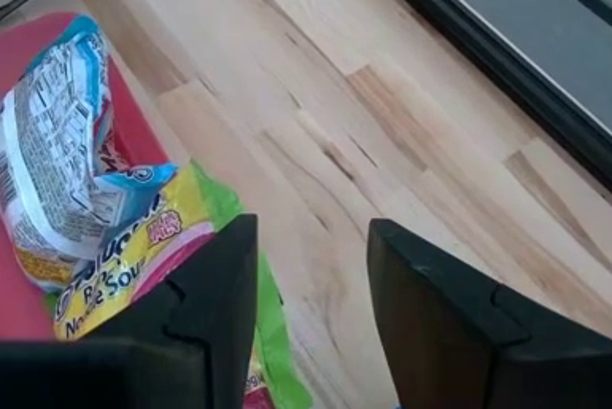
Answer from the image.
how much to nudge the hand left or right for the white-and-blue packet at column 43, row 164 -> 12.3 cm left
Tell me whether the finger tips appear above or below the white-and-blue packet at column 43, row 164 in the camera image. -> below
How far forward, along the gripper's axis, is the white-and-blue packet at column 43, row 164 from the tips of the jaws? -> about 14.6 cm
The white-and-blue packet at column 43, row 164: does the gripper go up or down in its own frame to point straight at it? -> down
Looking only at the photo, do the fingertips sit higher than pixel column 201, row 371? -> yes
